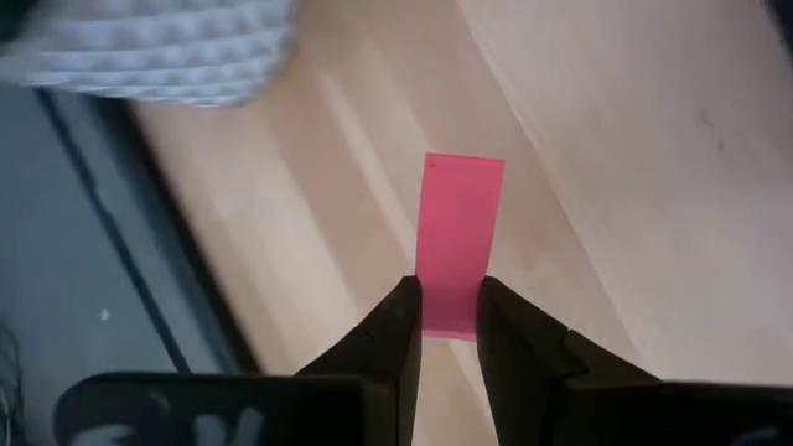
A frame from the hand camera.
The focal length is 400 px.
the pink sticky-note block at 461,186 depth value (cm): 9.4
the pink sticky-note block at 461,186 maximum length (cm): 4.4
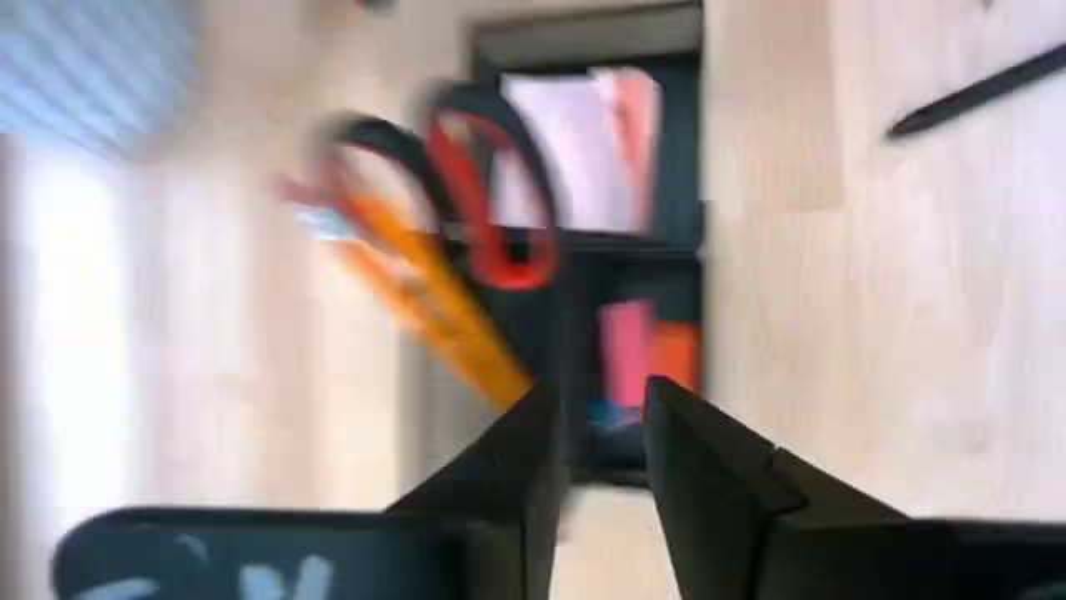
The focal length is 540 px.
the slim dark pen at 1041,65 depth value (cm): 22.9
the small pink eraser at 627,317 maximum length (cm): 4.8
